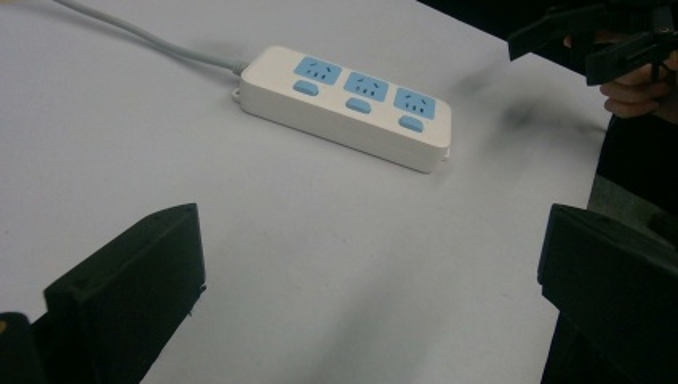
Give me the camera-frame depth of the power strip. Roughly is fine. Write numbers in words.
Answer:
twenty-six centimetres
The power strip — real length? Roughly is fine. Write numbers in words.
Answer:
sixteen centimetres
